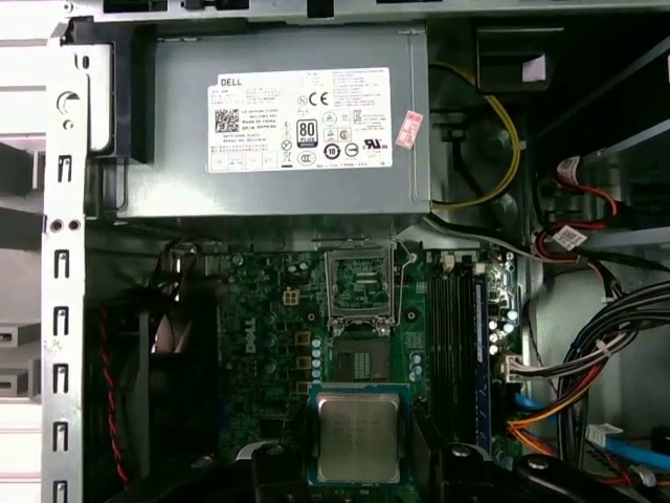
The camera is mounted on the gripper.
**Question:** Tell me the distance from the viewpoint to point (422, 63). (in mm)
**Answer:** 174 millimetres

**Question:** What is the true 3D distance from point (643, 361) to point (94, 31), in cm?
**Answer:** 41.0 centimetres

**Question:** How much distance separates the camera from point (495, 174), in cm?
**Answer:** 32.4 centimetres

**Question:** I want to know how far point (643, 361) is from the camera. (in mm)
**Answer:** 320 millimetres

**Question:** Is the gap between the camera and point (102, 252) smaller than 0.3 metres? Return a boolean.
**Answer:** true

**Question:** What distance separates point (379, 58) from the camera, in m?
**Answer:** 0.175 metres

